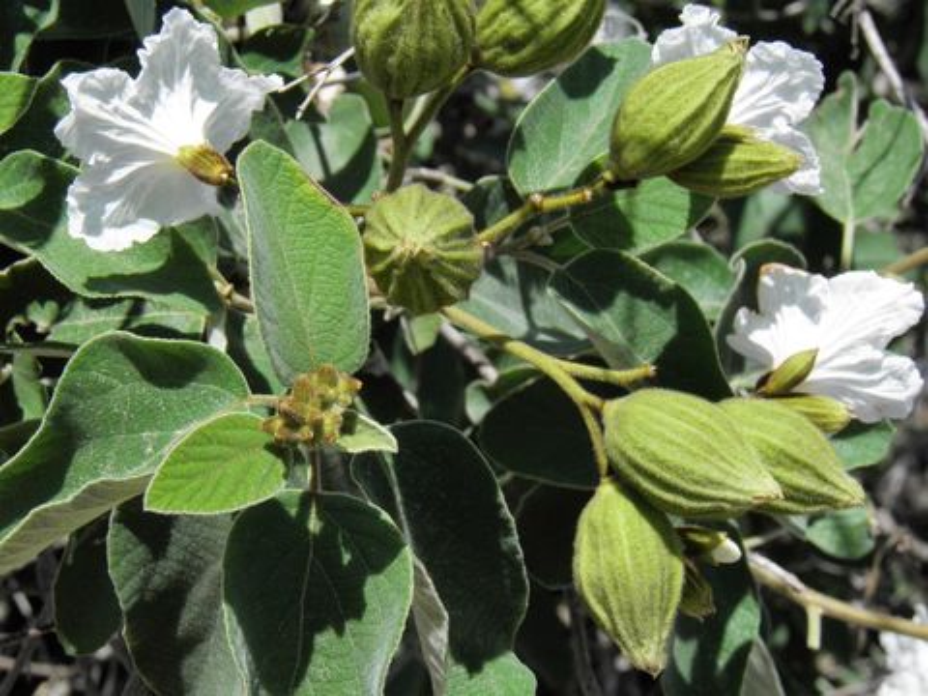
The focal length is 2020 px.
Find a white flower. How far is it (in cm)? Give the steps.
Location: (153, 134)
Edge pixels: (84, 238), (215, 33)
Span in the image = √((215 - 84)² + (238 - 33)²) = 243 px
Physical span ≈ 4.3 cm
Distance = focal length · physical span / span in the image = 2020 · 4.3 / 243 = 35.7 cm
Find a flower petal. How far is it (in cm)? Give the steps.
Location: (134, 202)
Edge pixels: (68, 211), (215, 190)
Span in the image = √((215 - 68)² + (211 - 190)²) = 148 px
Physical span ≈ 2.6 cm
Distance = focal length · physical span / span in the image = 2020 · 2.6 / 148 = 35.5 cm
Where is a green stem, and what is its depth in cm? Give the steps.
Location: (548, 370)
Edge pixels: (445, 308), (608, 461)
Span in the image = √((608 - 445)² + (461 - 308)²) = 224 px
Physical span ≈ 4.0 cm
Distance = focal length · physical span / span in the image = 2020 · 4.0 / 224 = 36.1 cm
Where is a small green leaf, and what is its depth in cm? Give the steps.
Location: (302, 267)
Edge pixels: (265, 144), (339, 368)
Span in the image = √((339 - 265)² + (368 - 144)²) = 236 px
Physical span ≈ 3.9 cm
Distance = focal length · physical span / span in the image = 2020 · 3.9 / 236 = 33.4 cm
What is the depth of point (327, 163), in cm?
42.7
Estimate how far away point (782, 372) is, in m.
0.378
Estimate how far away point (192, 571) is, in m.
0.352
